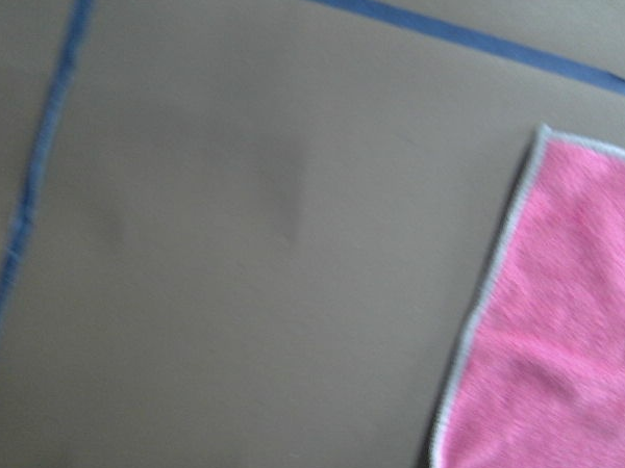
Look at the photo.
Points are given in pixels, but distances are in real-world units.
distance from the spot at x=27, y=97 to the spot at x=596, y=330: 14 inches
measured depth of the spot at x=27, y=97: 10 inches
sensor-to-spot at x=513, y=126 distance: 11 inches
